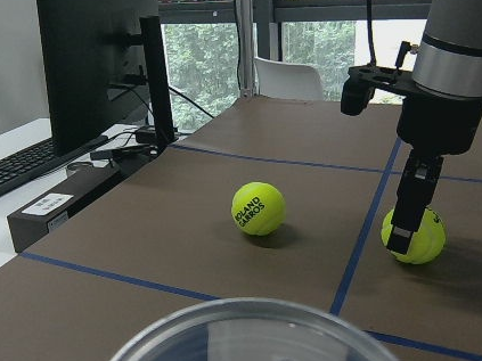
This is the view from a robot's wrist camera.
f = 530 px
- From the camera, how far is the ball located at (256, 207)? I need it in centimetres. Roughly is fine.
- About 65 cm.
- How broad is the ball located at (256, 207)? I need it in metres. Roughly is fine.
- About 0.07 m.
